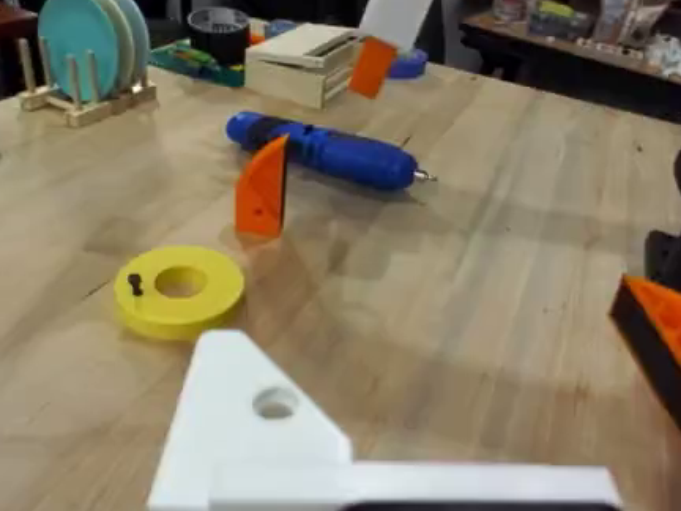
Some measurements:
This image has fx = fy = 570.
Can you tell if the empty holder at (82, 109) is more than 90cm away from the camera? nope
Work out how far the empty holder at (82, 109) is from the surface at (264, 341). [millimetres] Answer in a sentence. The distance of the empty holder at (82, 109) from the surface at (264, 341) is about 398mm.
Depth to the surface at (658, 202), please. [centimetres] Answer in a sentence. Along the camera's viewing axis, the surface at (658, 202) is 63cm out.
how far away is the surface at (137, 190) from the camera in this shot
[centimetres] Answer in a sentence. The surface at (137, 190) lies at roughly 54cm from the camera.
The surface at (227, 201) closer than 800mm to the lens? yep
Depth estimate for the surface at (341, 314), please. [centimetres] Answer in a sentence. Seen from the camera, the surface at (341, 314) lies at a depth of 42cm.
